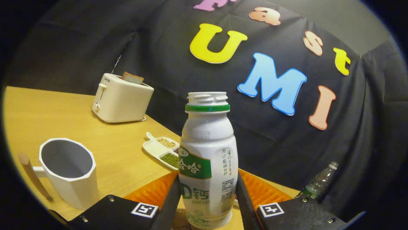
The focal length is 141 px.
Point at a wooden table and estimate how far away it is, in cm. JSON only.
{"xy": [121, 158], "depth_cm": 29.3}
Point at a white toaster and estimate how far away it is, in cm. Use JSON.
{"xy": [121, 100], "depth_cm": 45.4}
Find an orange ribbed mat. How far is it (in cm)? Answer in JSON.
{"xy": [151, 192], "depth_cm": 9.0}
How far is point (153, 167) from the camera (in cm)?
32.9
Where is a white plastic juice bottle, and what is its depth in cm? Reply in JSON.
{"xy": [209, 146], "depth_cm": 10.2}
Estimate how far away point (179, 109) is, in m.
0.853
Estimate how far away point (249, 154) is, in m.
0.749
